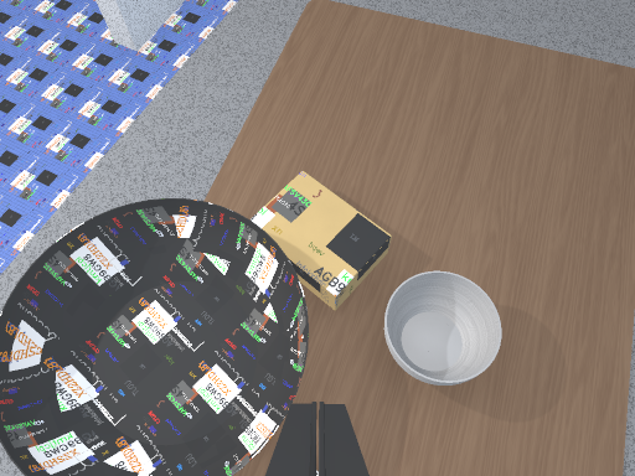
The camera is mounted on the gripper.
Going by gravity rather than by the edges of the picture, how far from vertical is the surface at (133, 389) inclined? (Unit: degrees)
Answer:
90
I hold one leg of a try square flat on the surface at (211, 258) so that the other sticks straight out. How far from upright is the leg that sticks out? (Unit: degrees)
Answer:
47
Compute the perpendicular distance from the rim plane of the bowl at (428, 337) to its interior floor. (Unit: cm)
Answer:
5.0
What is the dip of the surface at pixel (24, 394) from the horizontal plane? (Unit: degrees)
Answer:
60
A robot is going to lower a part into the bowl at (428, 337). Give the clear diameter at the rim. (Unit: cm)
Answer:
9.2
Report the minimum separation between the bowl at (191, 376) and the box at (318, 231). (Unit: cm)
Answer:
1.7
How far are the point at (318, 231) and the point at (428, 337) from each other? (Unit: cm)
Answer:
14.1
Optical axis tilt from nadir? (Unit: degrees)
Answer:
27
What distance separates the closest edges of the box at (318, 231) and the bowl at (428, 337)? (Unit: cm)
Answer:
3.8
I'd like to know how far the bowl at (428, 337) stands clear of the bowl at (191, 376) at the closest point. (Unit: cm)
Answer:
6.6
